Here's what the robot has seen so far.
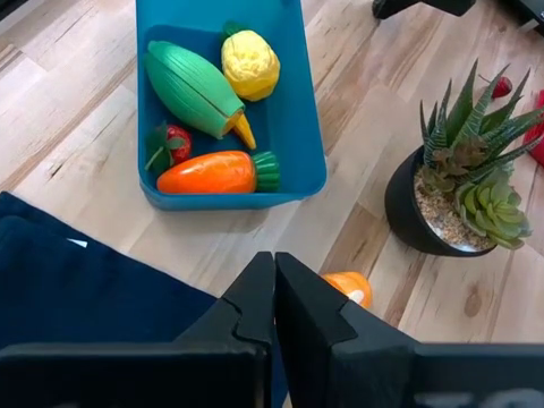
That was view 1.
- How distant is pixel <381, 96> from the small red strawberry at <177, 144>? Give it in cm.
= 23.5
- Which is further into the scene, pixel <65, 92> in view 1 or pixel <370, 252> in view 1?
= pixel <370, 252> in view 1
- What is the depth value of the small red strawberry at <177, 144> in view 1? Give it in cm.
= 25.6
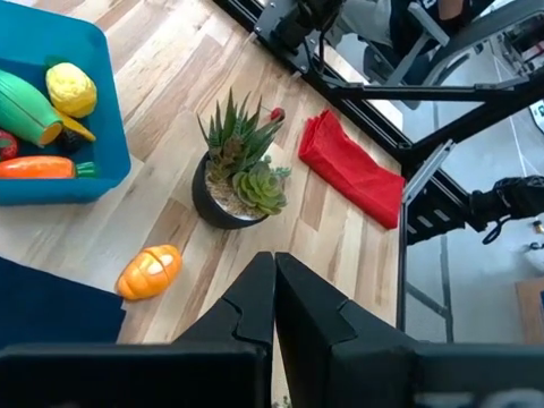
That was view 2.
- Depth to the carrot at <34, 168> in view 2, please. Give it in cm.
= 30.5
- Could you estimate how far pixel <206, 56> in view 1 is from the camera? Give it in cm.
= 32.2
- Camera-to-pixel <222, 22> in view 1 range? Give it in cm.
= 32.1
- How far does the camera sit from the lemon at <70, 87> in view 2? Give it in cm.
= 35.0
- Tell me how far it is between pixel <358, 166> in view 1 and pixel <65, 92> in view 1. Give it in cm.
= 26.0
